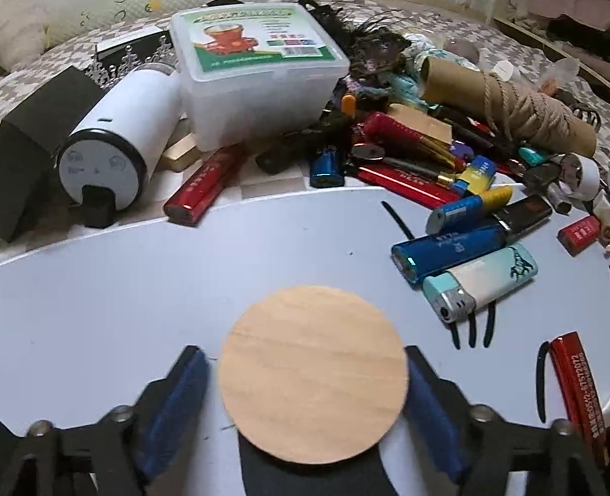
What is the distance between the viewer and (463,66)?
8.22 inches

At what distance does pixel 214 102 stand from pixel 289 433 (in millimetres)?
160

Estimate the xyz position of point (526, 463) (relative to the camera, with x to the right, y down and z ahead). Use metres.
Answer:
(0.061, 0.056, 0.052)

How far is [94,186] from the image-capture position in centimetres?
15.4

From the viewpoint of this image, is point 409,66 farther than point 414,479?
Yes

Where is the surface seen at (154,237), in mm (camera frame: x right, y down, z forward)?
(-82, -7, 156)

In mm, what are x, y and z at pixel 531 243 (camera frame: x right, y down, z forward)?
(157, -6, 173)

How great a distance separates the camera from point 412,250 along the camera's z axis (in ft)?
0.477

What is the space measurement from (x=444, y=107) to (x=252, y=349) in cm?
24.2

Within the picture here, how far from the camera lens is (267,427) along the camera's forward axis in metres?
0.086

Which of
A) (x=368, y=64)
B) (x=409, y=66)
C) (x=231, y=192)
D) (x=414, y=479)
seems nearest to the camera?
(x=414, y=479)

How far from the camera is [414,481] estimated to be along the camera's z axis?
0.086m

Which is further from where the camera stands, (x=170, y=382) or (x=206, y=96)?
(x=206, y=96)

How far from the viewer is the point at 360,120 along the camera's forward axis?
0.218 m

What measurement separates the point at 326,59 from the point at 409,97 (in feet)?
0.442

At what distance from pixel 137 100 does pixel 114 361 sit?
157 millimetres

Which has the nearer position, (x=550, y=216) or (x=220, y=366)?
(x=220, y=366)

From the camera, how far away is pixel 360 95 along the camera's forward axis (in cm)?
21.4

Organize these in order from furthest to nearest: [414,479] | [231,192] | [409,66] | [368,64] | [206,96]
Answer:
[409,66]
[368,64]
[231,192]
[206,96]
[414,479]

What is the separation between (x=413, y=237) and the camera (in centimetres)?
16.6

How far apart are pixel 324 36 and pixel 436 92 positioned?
10.4cm

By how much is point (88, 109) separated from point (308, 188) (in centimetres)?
16.5

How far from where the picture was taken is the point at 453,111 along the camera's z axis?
226 millimetres
